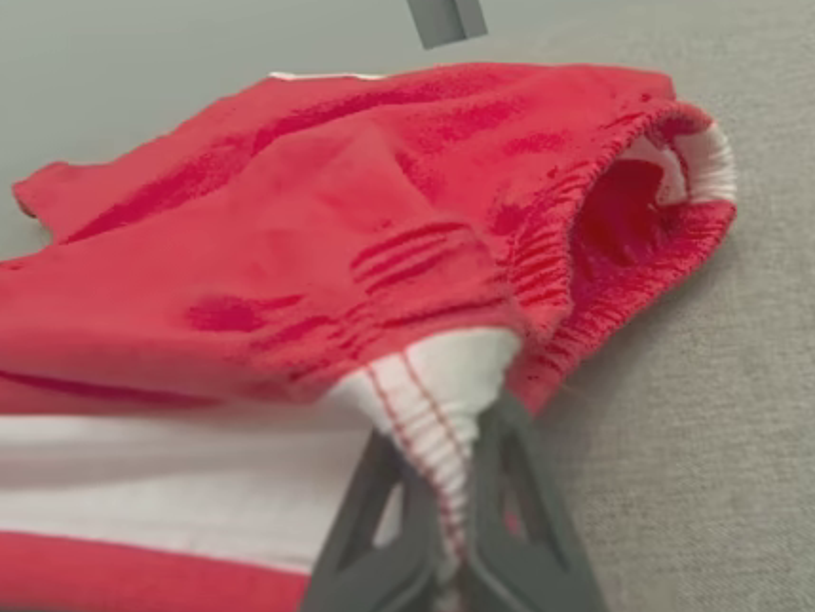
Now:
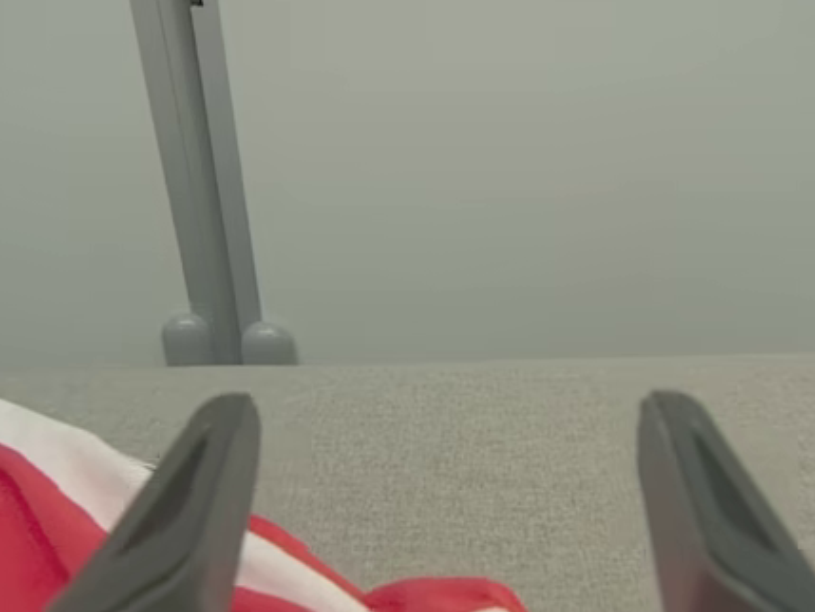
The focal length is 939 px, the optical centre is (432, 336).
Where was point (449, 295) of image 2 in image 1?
out of view
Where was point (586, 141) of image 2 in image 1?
out of view
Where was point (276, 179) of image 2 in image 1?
out of view
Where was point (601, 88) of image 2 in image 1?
out of view
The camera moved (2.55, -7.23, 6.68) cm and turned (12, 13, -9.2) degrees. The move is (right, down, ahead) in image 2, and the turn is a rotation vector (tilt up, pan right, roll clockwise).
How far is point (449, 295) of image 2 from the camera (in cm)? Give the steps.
In image 1: out of view, so can't triangulate
Depth ≈ 69.4 cm
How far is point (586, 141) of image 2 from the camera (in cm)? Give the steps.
In image 1: out of view, so can't triangulate
Depth ≈ 63.5 cm
